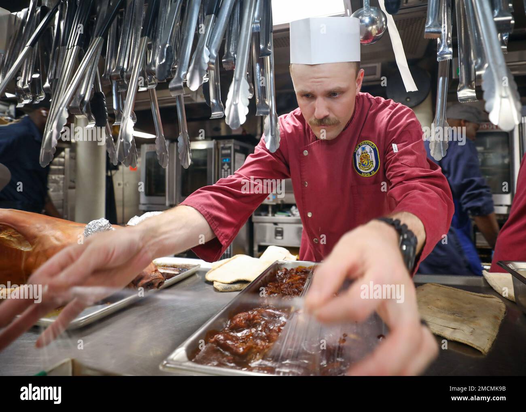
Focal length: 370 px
Report the depth value at the cloth kitchen towel located at <461, 315>.
a. 34.1 inches
b. 18.3 inches
a. 34.1 inches
